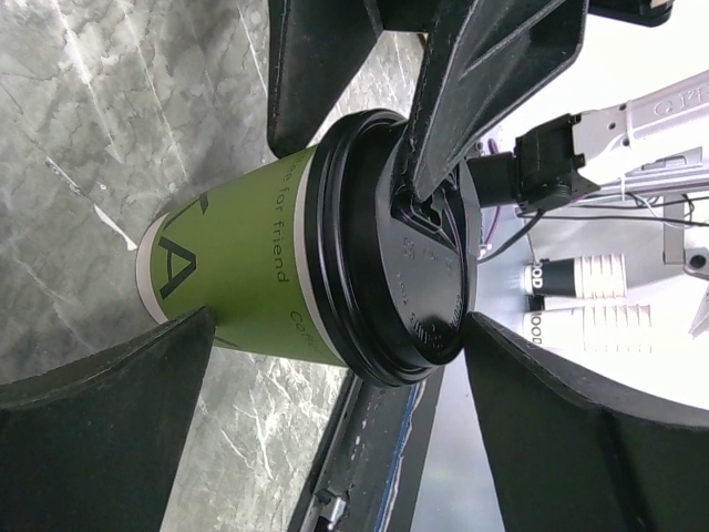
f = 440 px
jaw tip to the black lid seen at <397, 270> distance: 37 millimetres.
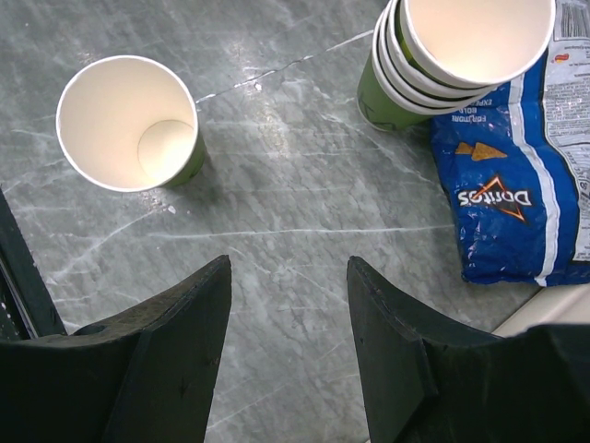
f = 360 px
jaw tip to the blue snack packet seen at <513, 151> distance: 277 millimetres.
